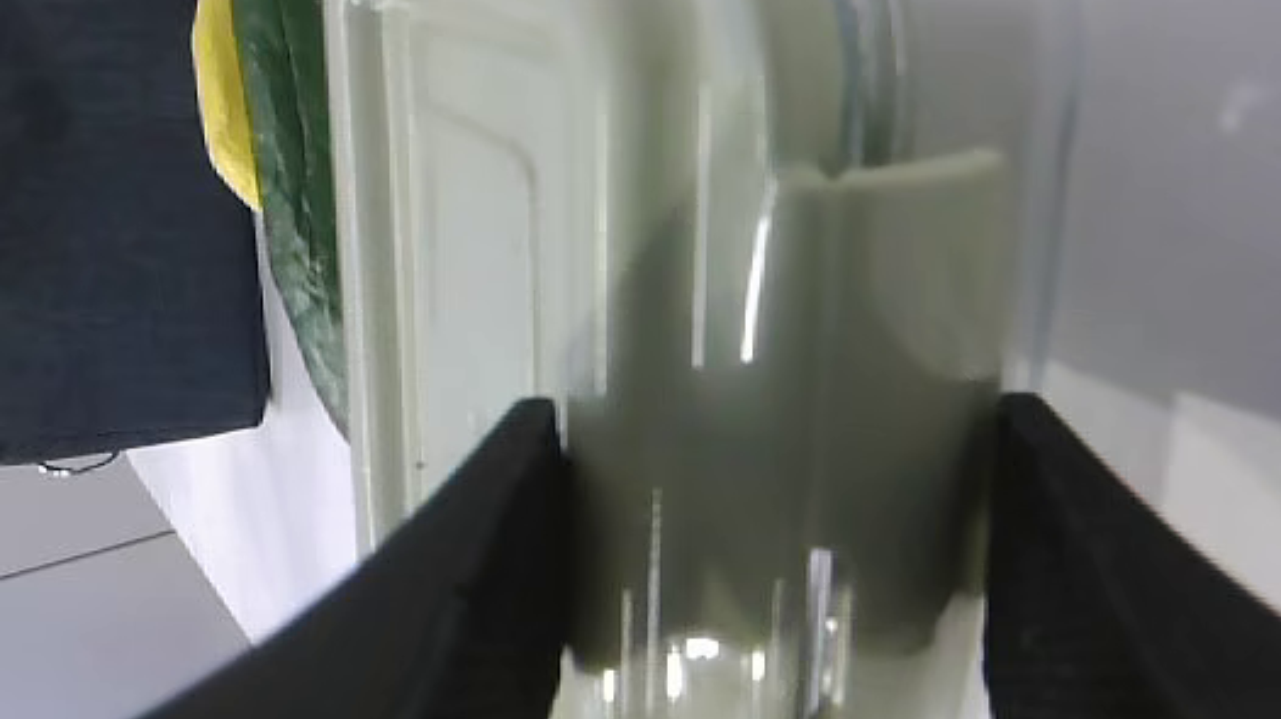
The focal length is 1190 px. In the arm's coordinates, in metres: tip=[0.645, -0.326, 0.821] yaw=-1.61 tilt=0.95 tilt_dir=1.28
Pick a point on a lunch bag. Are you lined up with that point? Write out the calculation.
Lunch bag: pixel (110, 125)
Where the gripper would land if it went straight down: (773, 478)
Error right in the picture ≈ -0.373 m
Error up in the picture ≈ -0.007 m (measured in the arm's xy plane; from this camera angle, the point appears above the landing spot)
Picture right, in the arm's axes = (cos(yaw), sin(yaw)) = (cos(-1.61), sin(-1.61)) = (-0.039, -0.999)
Picture up, in the arm's axes = (-sin(yaw), cos(yaw)) = (0.999, -0.039)
Move = error right · picture right + error up · picture up = -0.373 · (-0.039, -0.999) + (-0.007) · (0.999, -0.039) = (0.008, 0.373) m
Target = tip + move = (0.645, -0.326) + (0.008, 0.373) = (0.653, 0.047) m
Length of the move = √(0.008² + 0.373²) = 0.373 m
Lined up (within 0.02 m)? 0.373 ≥ 0.02, so no
